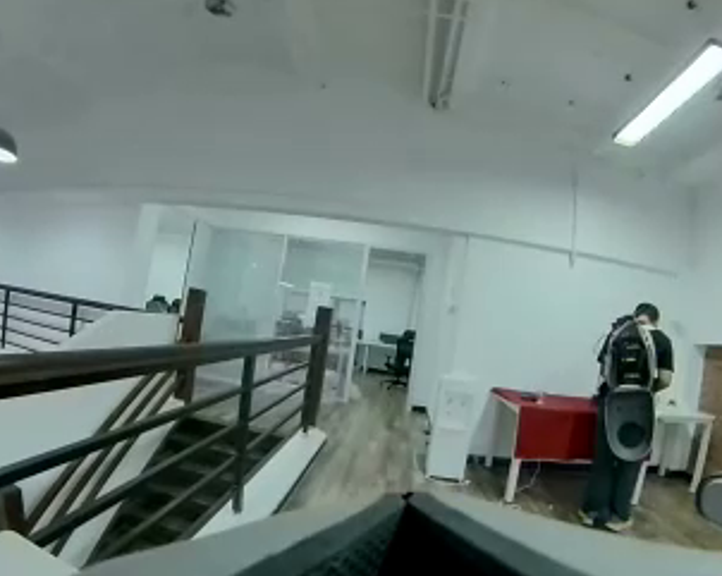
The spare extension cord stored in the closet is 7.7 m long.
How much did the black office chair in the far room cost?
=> The photo can't tell me what the chair cost.
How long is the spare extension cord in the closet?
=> 7.7 m
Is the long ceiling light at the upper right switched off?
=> No, that light is glowing brightly.
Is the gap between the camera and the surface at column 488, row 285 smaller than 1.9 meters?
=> no
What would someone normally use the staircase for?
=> Walking between floors
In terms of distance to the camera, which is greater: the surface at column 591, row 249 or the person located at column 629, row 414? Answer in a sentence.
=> The surface at column 591, row 249 is farther.
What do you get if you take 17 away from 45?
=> 28
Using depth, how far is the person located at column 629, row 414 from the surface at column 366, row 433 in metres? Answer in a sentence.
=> The distance is about 2.63 meters.
